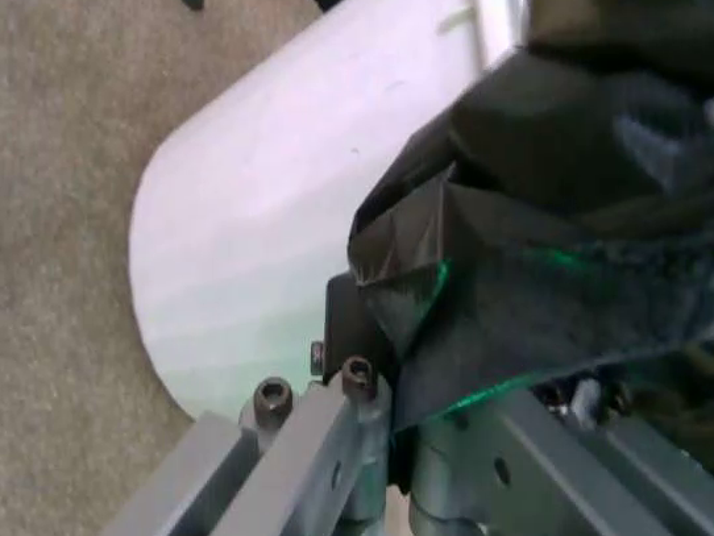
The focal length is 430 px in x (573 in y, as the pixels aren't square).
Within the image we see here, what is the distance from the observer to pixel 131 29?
0.335 metres

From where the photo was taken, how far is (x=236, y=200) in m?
0.241

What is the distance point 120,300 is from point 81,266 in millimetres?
32

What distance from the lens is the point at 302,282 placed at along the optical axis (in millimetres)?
219

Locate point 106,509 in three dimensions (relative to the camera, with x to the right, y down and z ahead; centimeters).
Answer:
(-15.9, 11.4, 26.1)

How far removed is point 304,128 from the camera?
0.216 meters

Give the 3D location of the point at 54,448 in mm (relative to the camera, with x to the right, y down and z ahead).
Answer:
(-177, 79, 241)

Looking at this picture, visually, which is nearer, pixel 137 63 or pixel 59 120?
pixel 59 120

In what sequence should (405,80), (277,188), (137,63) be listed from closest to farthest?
(405,80)
(277,188)
(137,63)

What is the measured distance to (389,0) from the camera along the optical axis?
0.199 m

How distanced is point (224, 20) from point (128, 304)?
0.257m

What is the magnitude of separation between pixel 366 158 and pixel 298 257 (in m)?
0.054

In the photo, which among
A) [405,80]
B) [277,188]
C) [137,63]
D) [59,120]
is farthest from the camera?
[137,63]

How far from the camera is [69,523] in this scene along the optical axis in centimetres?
24.1

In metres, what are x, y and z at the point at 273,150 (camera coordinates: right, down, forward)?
(-0.045, -0.048, 0.228)

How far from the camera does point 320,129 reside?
209 millimetres

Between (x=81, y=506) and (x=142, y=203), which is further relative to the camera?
(x=142, y=203)

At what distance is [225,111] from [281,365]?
0.128 m

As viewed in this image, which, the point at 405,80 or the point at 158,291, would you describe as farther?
the point at 158,291

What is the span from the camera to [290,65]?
238 millimetres

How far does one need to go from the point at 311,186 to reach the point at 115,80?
0.690 feet

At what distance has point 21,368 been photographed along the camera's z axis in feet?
0.759

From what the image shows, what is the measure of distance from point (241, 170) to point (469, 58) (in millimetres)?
134
